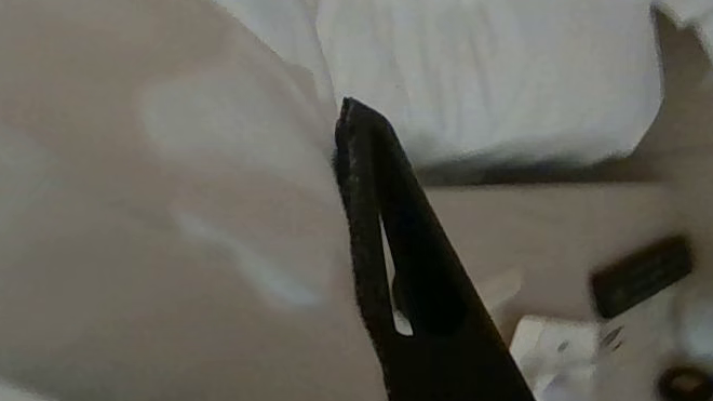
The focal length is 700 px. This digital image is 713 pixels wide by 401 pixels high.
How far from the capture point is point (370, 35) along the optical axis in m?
0.468

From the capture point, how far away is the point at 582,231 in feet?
2.373

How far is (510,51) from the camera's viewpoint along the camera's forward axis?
55.4cm

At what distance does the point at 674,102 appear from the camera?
820 mm

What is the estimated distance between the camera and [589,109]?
24.82 inches

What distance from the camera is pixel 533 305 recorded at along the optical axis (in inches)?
26.32

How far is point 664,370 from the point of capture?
0.810m

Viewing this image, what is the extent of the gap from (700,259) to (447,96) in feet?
1.527

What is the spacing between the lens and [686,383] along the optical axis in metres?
0.807

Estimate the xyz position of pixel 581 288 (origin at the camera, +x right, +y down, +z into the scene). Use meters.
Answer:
(0.216, 0.084, 0.716)

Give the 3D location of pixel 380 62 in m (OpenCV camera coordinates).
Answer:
(0.015, -0.096, 0.483)

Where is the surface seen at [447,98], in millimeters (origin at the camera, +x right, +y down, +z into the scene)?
(68, -78, 539)

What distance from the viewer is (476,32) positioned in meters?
0.528
